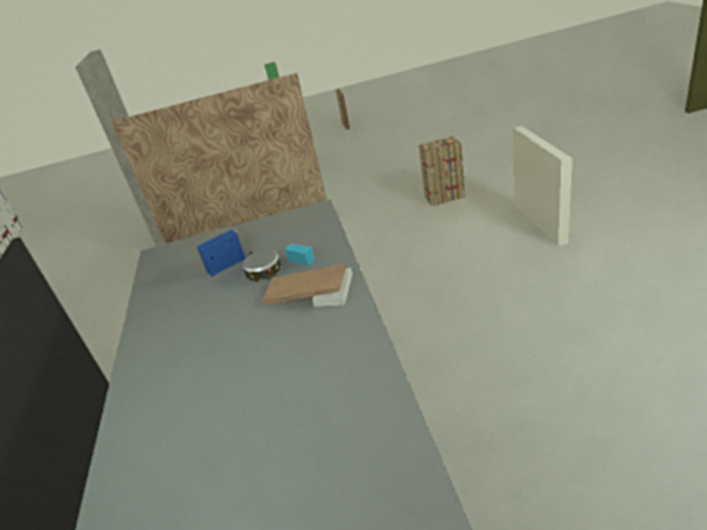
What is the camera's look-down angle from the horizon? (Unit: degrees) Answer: 33 degrees
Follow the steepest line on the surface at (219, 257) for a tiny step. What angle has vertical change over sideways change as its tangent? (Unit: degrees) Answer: 90 degrees
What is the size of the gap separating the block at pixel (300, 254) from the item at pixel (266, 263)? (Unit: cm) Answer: 2.0 cm
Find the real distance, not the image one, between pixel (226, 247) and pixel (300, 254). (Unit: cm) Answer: 18.4 cm
